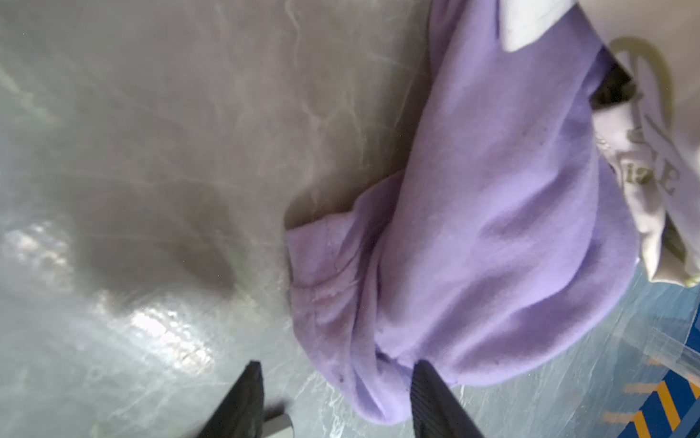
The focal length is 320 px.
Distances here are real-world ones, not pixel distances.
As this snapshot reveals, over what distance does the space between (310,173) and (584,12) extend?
0.299 feet

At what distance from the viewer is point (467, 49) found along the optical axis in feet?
0.294

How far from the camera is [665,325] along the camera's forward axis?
495 millimetres

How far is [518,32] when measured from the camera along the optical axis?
9.1cm

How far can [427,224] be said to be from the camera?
97mm

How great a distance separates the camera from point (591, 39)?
10.0 centimetres

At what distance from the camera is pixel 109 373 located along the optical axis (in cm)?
9.7

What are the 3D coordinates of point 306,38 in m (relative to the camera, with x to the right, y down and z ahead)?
(-0.012, -0.047, 0.086)

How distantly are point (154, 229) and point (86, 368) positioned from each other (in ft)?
0.143

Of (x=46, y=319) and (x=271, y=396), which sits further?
(x=271, y=396)

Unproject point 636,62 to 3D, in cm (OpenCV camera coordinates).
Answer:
(7.1, -3.6, 7.9)

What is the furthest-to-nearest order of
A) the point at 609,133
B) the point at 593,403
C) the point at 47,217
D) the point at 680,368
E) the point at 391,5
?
the point at 680,368 > the point at 593,403 > the point at 609,133 > the point at 391,5 > the point at 47,217

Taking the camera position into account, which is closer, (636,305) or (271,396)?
(271,396)

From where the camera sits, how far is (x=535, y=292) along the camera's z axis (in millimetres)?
118

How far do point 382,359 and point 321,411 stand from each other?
5.8 centimetres

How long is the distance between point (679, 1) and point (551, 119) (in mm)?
35

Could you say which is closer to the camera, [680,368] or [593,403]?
[593,403]

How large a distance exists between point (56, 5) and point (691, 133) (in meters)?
0.134

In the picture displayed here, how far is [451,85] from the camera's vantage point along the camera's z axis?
0.301 ft

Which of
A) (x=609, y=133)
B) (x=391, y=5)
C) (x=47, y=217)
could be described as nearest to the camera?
(x=47, y=217)

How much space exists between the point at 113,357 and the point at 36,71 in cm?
7.4

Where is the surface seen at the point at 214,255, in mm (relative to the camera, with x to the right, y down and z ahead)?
(-42, 10, 98)

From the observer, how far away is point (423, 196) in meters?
0.097
